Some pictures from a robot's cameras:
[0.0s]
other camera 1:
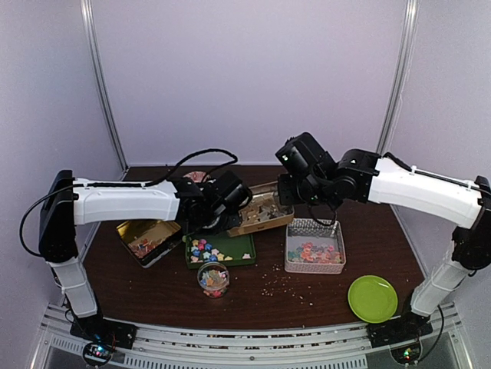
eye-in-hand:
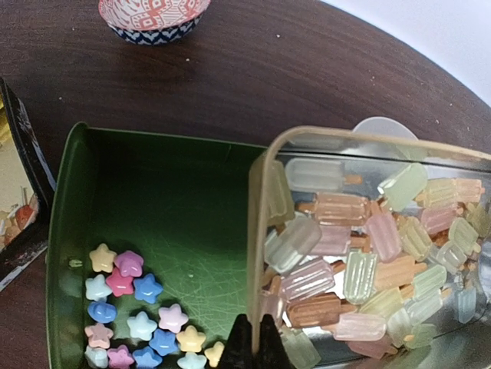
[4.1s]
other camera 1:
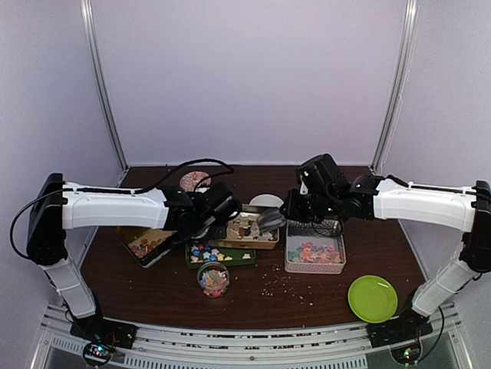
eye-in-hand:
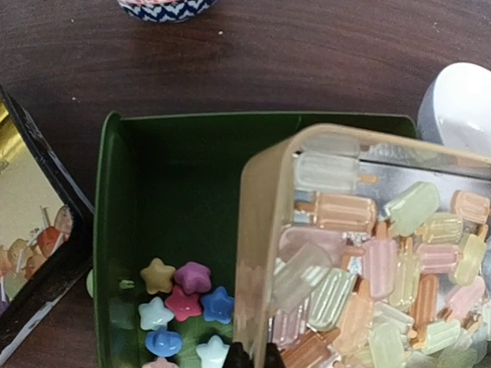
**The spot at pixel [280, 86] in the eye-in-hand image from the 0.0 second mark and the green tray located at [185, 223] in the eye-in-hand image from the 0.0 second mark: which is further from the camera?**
the spot at pixel [280, 86] in the eye-in-hand image from the 0.0 second mark

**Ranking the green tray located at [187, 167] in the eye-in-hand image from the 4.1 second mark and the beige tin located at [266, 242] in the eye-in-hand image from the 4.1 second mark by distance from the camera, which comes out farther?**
the green tray

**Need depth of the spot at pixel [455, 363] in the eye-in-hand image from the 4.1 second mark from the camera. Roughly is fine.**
roughly 5 inches

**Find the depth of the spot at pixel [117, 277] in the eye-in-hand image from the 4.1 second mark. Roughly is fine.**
roughly 6 inches

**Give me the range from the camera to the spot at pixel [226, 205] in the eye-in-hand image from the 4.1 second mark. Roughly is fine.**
roughly 8 inches

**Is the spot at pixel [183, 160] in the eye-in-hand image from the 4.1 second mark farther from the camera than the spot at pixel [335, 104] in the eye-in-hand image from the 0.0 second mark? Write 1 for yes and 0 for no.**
0

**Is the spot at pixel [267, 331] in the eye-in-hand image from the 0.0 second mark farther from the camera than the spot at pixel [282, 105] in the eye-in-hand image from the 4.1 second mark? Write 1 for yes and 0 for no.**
0

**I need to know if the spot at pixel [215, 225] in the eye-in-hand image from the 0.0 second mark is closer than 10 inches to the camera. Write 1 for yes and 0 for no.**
1

